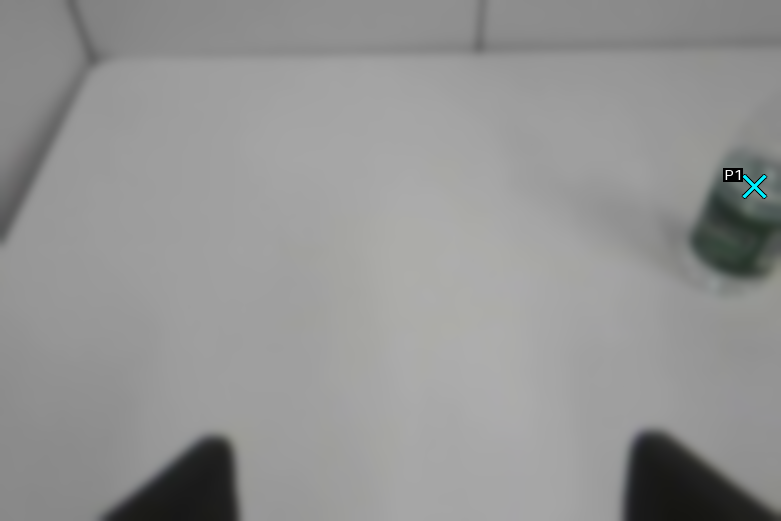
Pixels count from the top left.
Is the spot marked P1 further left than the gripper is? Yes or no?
no
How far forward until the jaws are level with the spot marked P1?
32.1 cm
